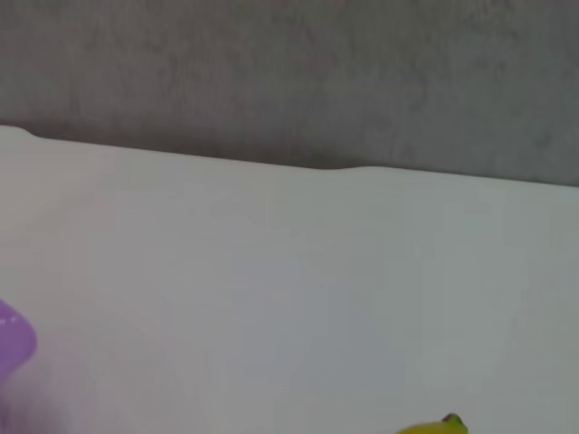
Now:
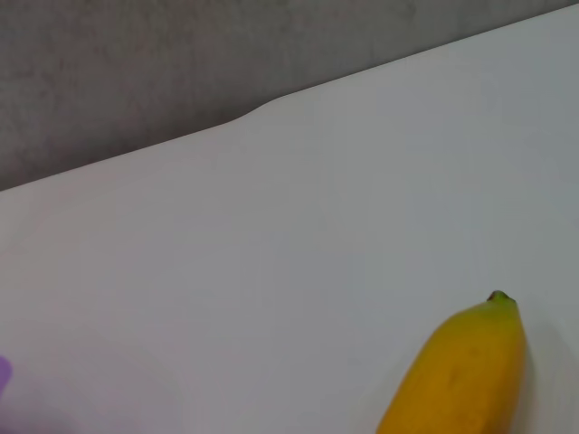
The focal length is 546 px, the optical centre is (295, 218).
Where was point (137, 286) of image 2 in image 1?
[173, 299]
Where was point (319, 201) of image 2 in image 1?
[387, 293]
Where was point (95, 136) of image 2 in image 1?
[191, 129]
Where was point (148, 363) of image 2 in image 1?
[155, 391]
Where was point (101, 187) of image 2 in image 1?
[177, 181]
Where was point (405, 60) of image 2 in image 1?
[521, 183]
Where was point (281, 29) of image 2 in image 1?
[411, 105]
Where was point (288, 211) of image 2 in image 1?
[351, 289]
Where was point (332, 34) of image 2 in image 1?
[458, 130]
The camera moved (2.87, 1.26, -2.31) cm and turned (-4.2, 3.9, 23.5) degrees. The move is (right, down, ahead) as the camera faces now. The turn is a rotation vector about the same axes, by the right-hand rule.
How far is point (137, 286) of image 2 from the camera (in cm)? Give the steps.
In image 1: (173, 299)
Lens distortion: small
With the camera's turn undone = (173, 299) rotated by (4.2, -3.9, -23.5) degrees = (171, 310)
Disparity in x = 171 − 137 = 34 px
Pixels from centre = 171 − 295 = -124 px
Depth = (focal length × move right − pixels from centre × move ahead) / disparity = (546 × 2.87 − (-124) × (-2.31)) / 34 = (1567.02 − 286.44) / 34 = 1280.58 / 34 = 37.7 cm
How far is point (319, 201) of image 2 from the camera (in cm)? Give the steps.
In image 1: (387, 293)
Lens distortion: small
With the camera's turn undone = (387, 293) rotated by (4.2, -3.9, -23.5) degrees = (364, 218)
Disparity in x = 364 − 319 = 45 px
Pixels from centre = 364 − 295 = 69 px
Depth = (focal length × move right − pixels from centre × move ahead) / disparity = (546 × 2.87 − 69 × (-2.31)) / 45 = (1567.02 − (-159.39)) / 45 = 1726.41 / 45 = 38.4 cm
